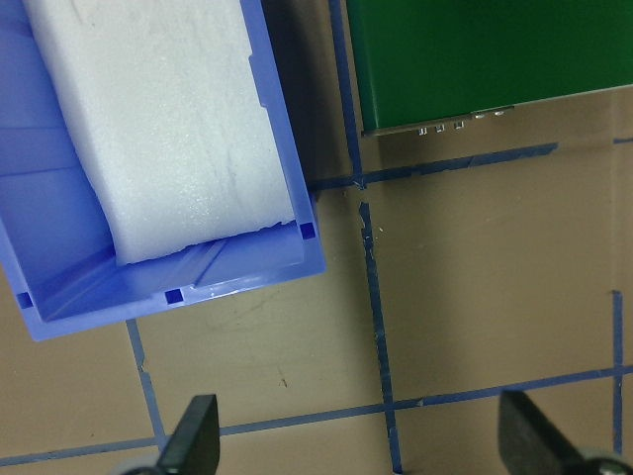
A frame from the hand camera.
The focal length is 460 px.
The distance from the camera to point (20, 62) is 13.1 in.
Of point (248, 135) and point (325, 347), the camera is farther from point (325, 347).
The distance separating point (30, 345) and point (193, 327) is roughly 6.3 in.
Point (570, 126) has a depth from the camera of 16.2 in.
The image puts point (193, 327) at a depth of 17.6 in.
